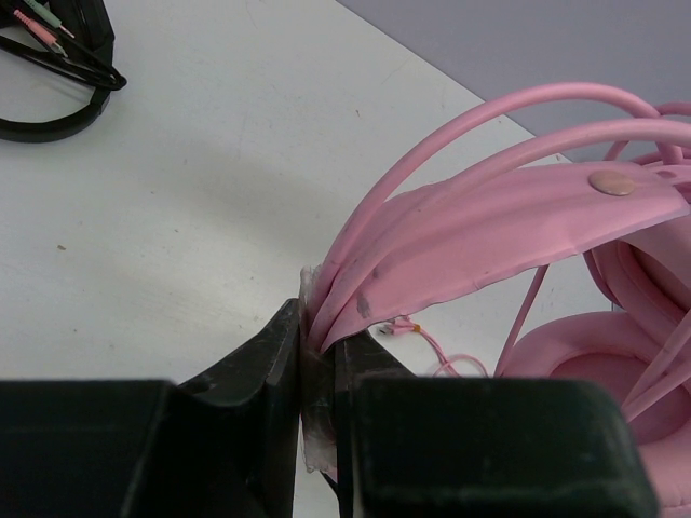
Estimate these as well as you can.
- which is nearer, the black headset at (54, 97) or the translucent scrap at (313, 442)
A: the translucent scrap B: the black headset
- A
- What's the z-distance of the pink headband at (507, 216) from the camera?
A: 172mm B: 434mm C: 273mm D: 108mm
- D
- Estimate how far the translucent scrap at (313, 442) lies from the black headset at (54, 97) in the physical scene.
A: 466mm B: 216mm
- A
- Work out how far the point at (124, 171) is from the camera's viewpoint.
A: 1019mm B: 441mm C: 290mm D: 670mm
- B
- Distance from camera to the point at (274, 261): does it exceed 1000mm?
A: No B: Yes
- A
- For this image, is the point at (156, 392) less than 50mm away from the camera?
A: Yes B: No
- A
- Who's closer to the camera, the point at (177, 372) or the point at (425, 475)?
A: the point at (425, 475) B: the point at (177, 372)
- A
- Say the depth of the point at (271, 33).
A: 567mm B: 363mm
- A
